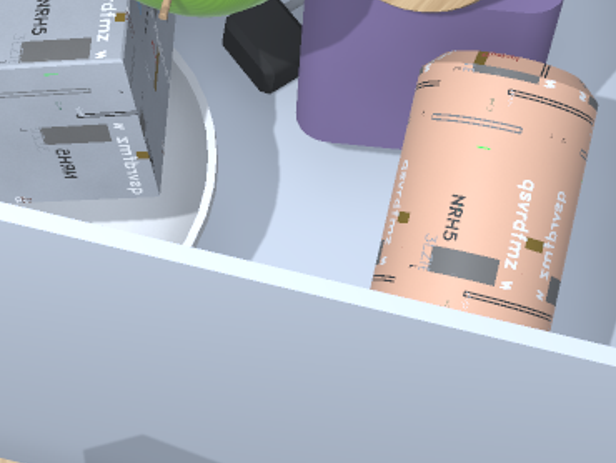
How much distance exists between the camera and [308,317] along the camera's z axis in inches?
16.08

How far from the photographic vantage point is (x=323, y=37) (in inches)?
22.52

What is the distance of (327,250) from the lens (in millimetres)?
638

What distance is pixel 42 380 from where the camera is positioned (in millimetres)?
498

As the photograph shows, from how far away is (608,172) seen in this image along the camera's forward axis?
0.670m

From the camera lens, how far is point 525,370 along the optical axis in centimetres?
41.2

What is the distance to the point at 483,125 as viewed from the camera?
52.8cm
